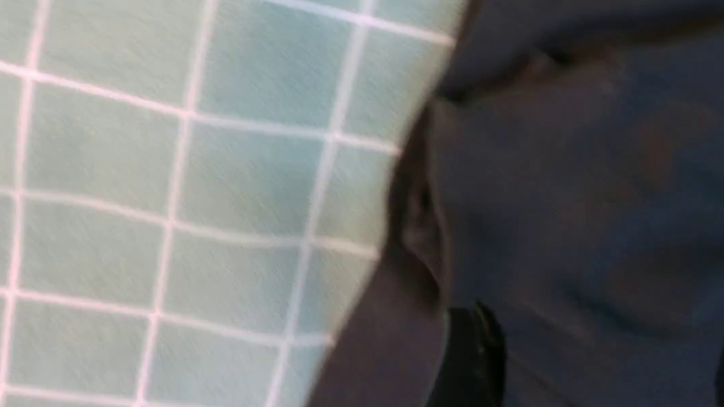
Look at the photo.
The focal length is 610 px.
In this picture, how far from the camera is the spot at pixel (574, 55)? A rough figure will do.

~19 centimetres

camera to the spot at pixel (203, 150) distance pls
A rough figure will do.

~20 centimetres

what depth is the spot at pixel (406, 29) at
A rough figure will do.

~19 centimetres

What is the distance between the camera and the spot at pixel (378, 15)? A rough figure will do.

~18 centimetres

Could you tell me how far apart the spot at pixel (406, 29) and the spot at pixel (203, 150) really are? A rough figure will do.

~7 centimetres

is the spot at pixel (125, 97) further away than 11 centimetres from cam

Yes

